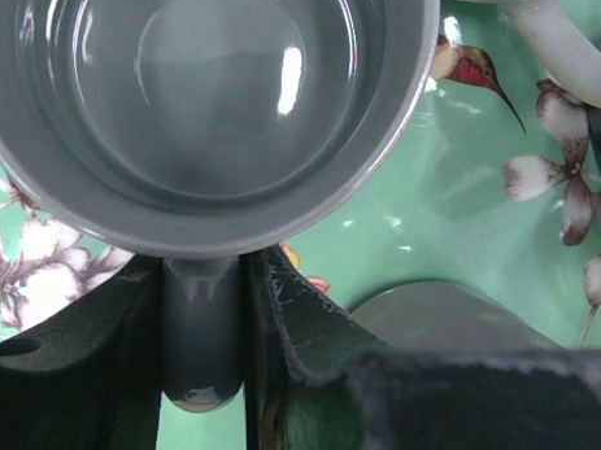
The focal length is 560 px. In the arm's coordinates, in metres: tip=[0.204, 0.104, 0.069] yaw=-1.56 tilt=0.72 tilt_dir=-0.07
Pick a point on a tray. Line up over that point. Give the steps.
Tray: at (466, 205)
Spot straight below the gripper: (216, 239)
Offset right in the picture ≈ 0.094 m
Offset up in the picture ≈ -0.003 m
Picture right, in the arm's axes = (cos(yaw), sin(yaw)) = (cos(-1.56), sin(-1.56)) = (0.011, -1.000)
Picture up, in the arm's axes = (-sin(yaw), cos(yaw)) = (1.000, 0.011)
Move = offset right · picture right + offset up · picture up = 0.094 · (0.011, -1.000) + (-0.003) · (1.000, 0.011) = (-0.002, -0.094) m
Target = tip + move = (0.204, 0.104) + (-0.002, -0.094) = (0.202, 0.010) m
Length of the move = √((-0.002)² + (-0.094)²) = 0.094 m
Lined up already (within 0.02 m)? 0.094 ≥ 0.02, so no
